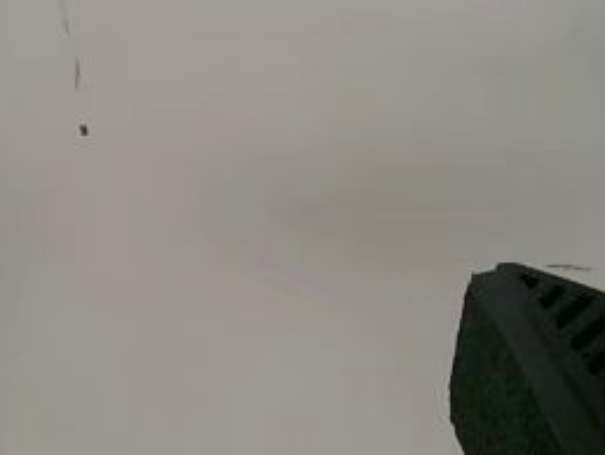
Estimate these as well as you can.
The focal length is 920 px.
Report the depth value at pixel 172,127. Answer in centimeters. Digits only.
48.0
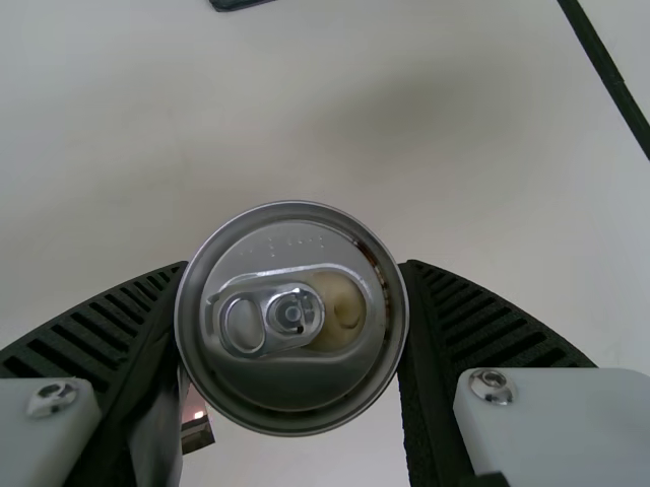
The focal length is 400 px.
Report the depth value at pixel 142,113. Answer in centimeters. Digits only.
30.4
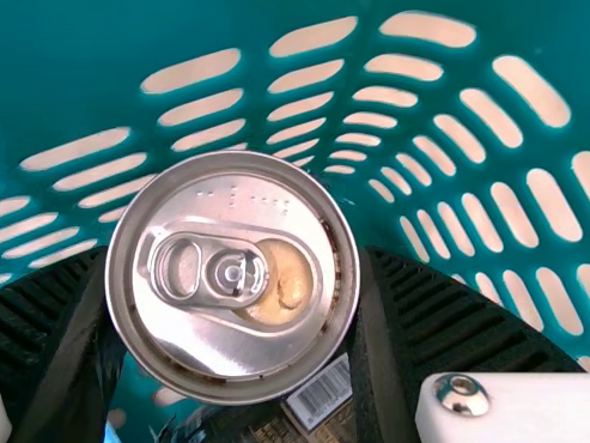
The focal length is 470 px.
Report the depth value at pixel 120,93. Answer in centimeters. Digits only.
9.5
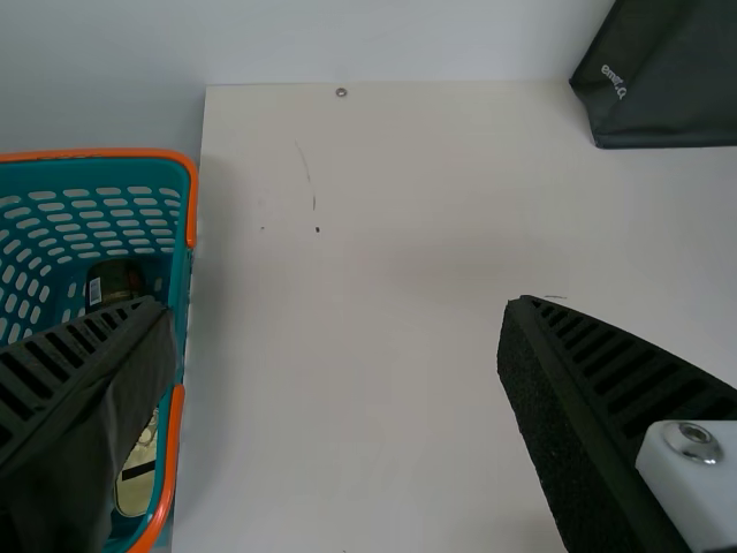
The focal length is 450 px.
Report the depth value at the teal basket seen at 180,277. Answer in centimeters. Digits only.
38.8
